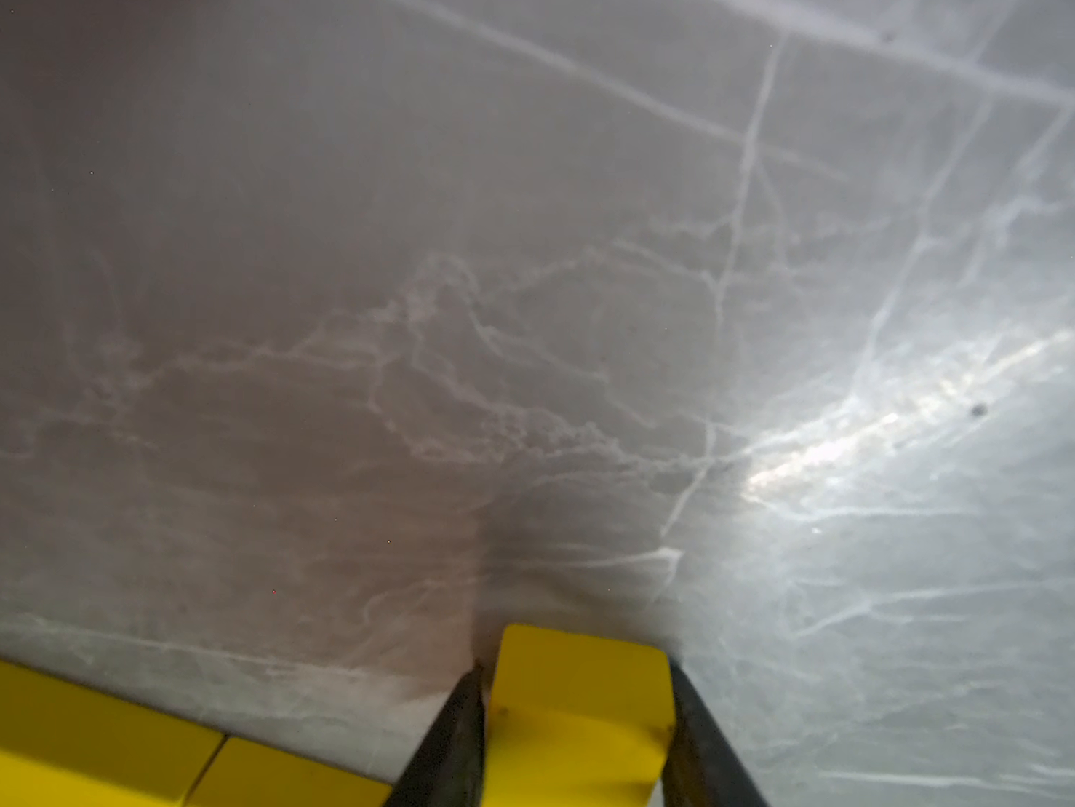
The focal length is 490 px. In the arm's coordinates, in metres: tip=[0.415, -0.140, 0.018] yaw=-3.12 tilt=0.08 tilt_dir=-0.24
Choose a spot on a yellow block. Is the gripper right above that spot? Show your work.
Yellow block: at (573, 749)
Where the gripper would land: (576, 699)
Gap right in the image ≈ 0.000 m
Gap up in the image ≈ 0.004 m
Image right, in the arm's axes = (cos(yaw), sin(yaw)) = (cos(-3.12), sin(-3.12)) = (-1.000, -0.022)
Image up, in the arm's axes = (-sin(yaw), cos(yaw)) = (0.022, -1.000)
Move = gap right * image right + gap up * image up = 0.000 * (-1.000, -0.022) + 0.004 * (0.022, -1.000) = (0.000, -0.004) m
Target = tip + move = (0.415, -0.140) + (0.000, -0.004) = (0.415, -0.144) m
Distance to move = sqrt(0.000^2 + (-0.004)^2) = 0.004 m
Lined up (within 0.02 m)? 0.004 < 0.02, so yes
